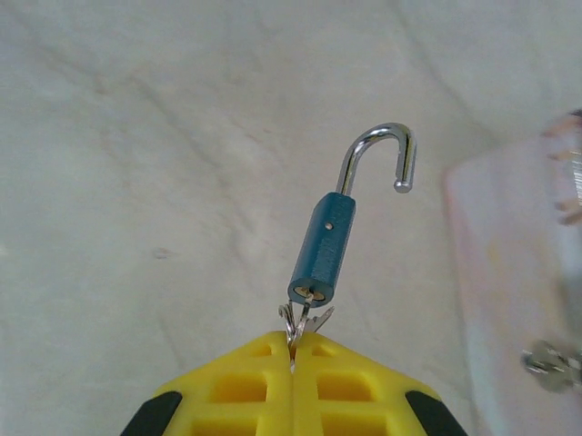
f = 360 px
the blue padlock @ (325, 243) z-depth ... 3.0 in
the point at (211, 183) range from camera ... 7.6 in
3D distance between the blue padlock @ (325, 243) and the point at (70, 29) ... 7.4 in
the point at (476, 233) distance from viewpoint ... 8.5 in
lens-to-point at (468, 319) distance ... 8.8 in
